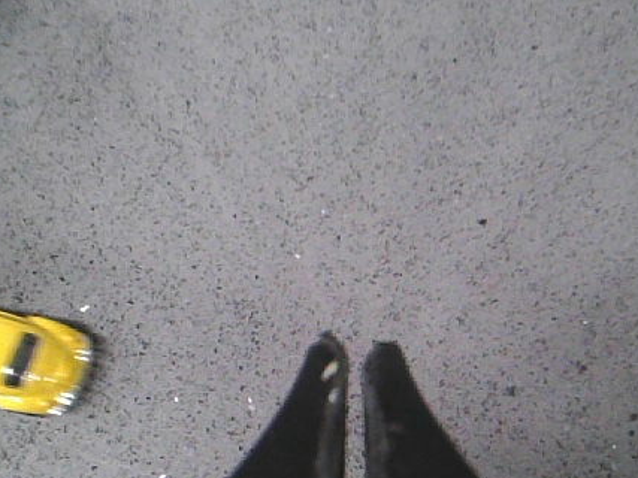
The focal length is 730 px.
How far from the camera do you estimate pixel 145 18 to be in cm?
46.5

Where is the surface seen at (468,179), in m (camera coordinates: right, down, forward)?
(0.085, -0.034, 0.412)

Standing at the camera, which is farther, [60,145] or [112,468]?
[60,145]

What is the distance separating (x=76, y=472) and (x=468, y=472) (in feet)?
1.111

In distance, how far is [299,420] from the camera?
89mm

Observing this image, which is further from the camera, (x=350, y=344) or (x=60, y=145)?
(x=60, y=145)

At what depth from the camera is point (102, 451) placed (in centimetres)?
37.9

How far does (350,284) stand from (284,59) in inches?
5.91

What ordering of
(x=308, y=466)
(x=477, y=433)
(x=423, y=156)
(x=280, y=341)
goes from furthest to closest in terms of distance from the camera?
1. (x=423, y=156)
2. (x=280, y=341)
3. (x=477, y=433)
4. (x=308, y=466)

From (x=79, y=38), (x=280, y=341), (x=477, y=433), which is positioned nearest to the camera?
(x=477, y=433)

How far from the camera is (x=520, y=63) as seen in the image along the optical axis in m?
0.434

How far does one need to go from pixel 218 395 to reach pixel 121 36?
233mm

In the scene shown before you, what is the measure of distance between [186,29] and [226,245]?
149 millimetres

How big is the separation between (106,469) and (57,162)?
0.578ft

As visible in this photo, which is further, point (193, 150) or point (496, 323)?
point (193, 150)

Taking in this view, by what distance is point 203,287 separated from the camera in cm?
40.3

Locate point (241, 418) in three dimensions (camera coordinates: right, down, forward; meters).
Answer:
(-0.039, 0.091, 0.378)

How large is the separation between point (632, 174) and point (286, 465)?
0.376m

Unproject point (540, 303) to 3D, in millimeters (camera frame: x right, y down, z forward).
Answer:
(117, 34, 385)

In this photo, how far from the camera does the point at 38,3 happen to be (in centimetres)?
47.4

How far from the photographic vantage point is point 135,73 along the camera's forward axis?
1.482 ft

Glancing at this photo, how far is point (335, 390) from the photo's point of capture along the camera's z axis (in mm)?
96

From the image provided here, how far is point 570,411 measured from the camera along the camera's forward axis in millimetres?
366
